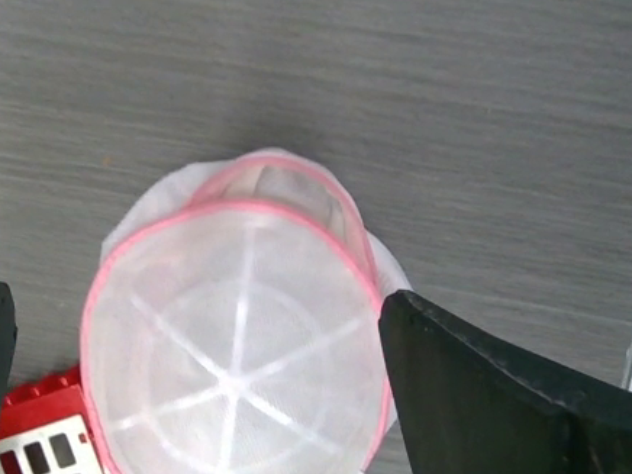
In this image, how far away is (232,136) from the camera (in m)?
0.327

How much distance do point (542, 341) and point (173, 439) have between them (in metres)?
0.196

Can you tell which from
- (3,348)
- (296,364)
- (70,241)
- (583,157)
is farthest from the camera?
(583,157)

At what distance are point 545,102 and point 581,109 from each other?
1.8 centimetres

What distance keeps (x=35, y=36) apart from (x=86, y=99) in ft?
0.144

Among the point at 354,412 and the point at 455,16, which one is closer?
the point at 354,412

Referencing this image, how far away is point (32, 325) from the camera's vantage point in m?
0.322

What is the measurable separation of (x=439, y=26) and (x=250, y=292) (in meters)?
0.170

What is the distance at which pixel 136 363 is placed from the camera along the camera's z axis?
0.283 m

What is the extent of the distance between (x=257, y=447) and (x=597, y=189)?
215 millimetres

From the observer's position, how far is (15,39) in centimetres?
31.3

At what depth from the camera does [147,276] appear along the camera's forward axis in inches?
11.21

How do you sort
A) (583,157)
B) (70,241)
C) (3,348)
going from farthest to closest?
1. (583,157)
2. (70,241)
3. (3,348)

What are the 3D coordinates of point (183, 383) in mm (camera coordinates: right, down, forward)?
(-61, 67, 281)

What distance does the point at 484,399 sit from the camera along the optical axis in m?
0.101

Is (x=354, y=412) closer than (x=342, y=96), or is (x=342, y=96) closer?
(x=354, y=412)

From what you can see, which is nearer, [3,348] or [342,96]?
[3,348]

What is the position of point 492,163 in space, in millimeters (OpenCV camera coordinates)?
(88, -38, 340)

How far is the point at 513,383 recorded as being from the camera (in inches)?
3.70

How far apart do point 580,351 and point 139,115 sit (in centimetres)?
26.0

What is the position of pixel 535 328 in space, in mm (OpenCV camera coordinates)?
(111, 47, 348)

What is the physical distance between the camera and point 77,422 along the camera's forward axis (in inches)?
11.60

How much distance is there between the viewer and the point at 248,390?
28.2 cm
